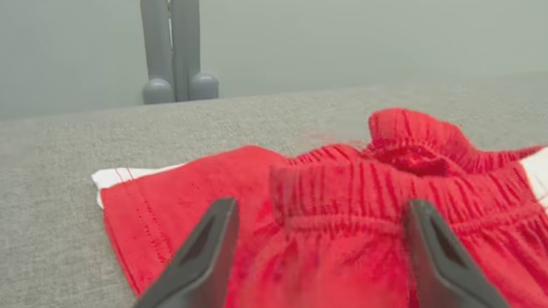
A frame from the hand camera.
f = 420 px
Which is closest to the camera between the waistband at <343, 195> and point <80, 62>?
waistband at <343, 195>

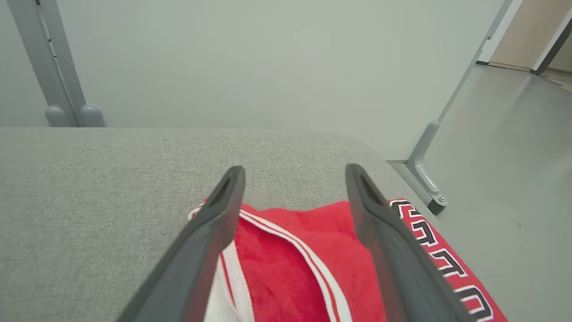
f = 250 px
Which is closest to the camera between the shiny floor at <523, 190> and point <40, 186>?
point <40, 186>

